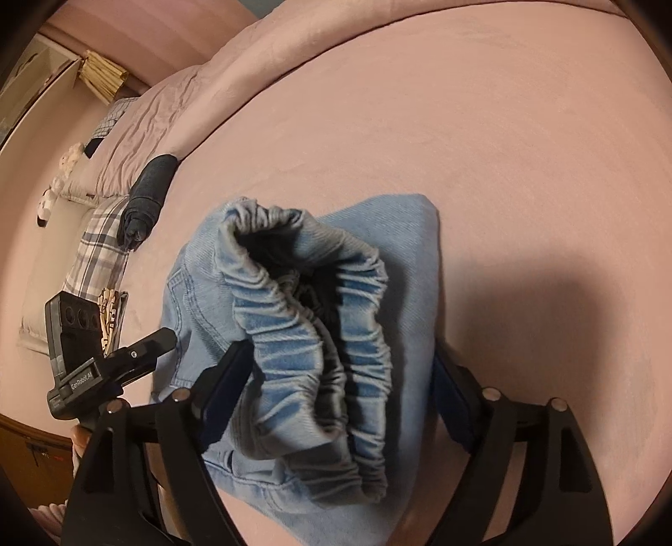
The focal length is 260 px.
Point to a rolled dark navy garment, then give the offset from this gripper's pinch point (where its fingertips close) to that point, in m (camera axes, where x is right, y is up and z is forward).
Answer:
(145, 201), offset (-0.421, 0.199, 0.310)

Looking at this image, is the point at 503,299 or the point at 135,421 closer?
the point at 135,421

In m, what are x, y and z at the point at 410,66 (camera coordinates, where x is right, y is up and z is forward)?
(0.070, 0.196, 0.177)

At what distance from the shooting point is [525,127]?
0.103m

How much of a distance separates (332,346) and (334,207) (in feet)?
0.329

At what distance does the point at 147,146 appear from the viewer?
64.7 cm

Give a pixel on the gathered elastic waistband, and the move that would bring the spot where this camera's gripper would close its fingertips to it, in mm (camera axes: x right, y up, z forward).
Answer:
(311, 336), offset (-9, 16, -46)

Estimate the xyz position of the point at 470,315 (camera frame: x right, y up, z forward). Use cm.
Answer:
(5.6, -1.7, 9.8)

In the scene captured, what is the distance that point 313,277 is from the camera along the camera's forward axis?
3.94 inches

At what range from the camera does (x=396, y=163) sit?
0.147m

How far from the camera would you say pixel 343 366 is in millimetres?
90

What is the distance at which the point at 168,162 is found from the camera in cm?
50.0

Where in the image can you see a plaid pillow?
(99,251)

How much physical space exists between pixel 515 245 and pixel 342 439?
0.346ft

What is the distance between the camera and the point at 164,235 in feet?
1.245

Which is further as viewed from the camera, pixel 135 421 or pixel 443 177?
pixel 443 177

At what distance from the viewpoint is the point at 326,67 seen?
10.64 inches

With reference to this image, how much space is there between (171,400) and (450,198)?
0.483 feet

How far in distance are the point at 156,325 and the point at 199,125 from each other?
42.6cm

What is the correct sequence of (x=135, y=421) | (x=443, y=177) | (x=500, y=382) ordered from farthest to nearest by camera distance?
(x=443, y=177), (x=500, y=382), (x=135, y=421)
